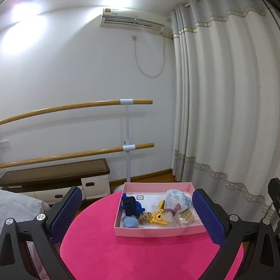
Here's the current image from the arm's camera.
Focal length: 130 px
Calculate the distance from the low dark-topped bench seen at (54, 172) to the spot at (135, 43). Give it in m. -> 1.71 m
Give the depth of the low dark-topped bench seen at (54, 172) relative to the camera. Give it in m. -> 1.31 m
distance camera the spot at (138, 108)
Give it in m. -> 1.51 m
